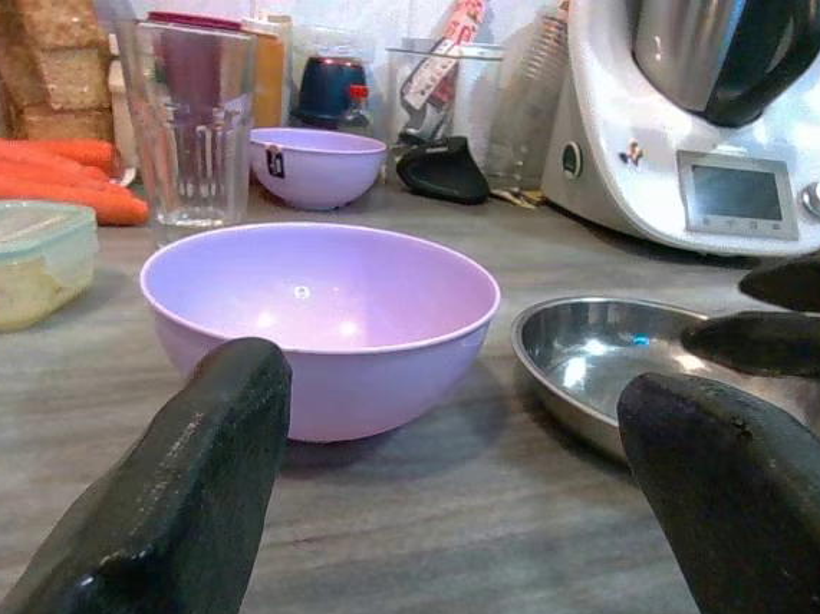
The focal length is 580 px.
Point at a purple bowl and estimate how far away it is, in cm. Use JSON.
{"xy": [318, 322], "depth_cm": 28.9}
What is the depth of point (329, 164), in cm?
52.1
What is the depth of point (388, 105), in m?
0.69
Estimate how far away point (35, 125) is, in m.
0.55
